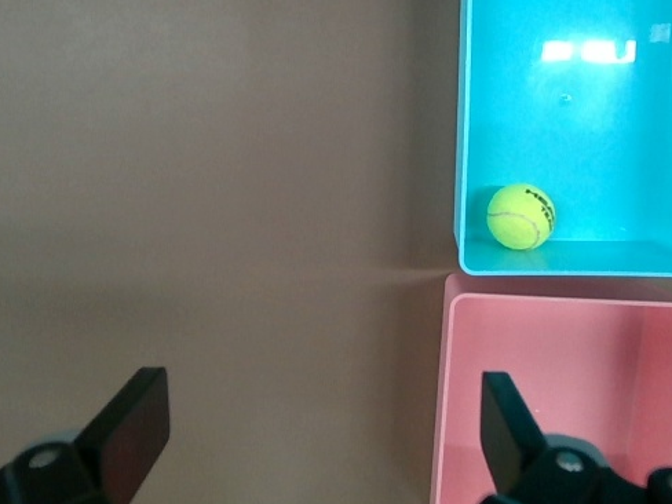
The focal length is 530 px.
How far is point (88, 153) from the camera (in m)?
0.560
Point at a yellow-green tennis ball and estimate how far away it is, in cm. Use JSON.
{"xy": [521, 214], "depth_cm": 50.7}
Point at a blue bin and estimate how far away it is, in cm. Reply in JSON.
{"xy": [610, 7], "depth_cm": 53.8}
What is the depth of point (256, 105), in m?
0.553
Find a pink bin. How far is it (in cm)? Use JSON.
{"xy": [606, 360], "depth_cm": 58.0}
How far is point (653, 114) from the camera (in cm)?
54.9
